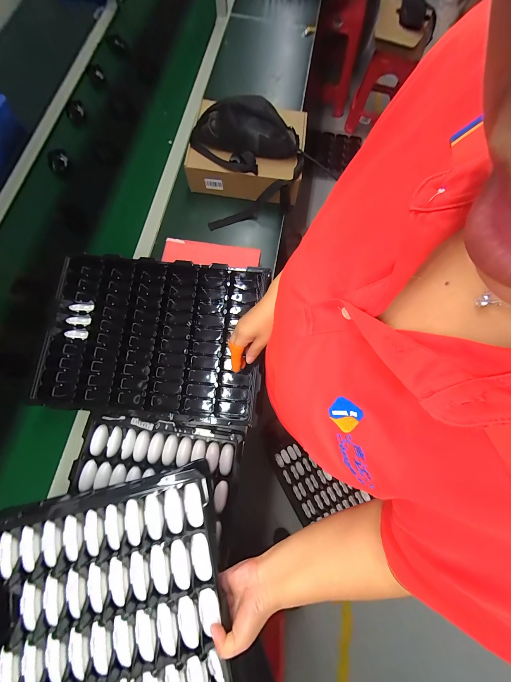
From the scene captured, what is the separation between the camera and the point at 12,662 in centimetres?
32.8

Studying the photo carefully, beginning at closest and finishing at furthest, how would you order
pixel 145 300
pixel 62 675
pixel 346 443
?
pixel 346 443, pixel 62 675, pixel 145 300

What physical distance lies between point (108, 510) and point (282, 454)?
82.6 cm

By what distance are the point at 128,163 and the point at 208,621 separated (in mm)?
1212

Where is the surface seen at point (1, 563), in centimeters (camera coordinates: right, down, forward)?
(-36.9, 32.3, 35.1)

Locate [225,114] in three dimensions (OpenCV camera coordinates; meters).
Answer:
(-0.075, -0.568, 0.607)

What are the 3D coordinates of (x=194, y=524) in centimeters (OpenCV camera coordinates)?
(-9.6, 28.9, 37.9)

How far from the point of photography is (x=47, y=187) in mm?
713

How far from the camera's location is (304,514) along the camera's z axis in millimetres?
1007

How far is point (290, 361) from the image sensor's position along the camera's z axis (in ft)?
0.829

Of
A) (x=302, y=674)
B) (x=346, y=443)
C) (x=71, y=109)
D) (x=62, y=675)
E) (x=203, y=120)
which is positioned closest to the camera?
(x=346, y=443)

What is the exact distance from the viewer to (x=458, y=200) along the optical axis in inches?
5.55

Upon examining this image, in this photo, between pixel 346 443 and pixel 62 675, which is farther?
pixel 62 675

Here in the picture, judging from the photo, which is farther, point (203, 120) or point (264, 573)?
point (203, 120)

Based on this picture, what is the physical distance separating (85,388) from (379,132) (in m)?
0.625

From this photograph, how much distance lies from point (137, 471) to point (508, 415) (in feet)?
1.916

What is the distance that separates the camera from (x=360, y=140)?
1.797m

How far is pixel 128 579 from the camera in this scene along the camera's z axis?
35.8 cm

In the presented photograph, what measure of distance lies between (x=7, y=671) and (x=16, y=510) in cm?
19.3

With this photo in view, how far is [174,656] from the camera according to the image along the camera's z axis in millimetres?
333

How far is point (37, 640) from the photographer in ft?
1.090

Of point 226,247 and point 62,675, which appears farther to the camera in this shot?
point 226,247

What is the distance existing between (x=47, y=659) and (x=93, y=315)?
533mm
